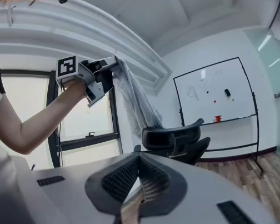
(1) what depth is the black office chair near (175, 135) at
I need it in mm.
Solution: Around 323 millimeters.
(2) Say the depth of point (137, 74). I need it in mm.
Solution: Around 1592 millimeters.
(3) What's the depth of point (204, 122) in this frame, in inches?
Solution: Around 43.6 inches.
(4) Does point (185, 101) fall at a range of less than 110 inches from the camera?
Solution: Yes.
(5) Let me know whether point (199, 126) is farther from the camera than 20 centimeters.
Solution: Yes.
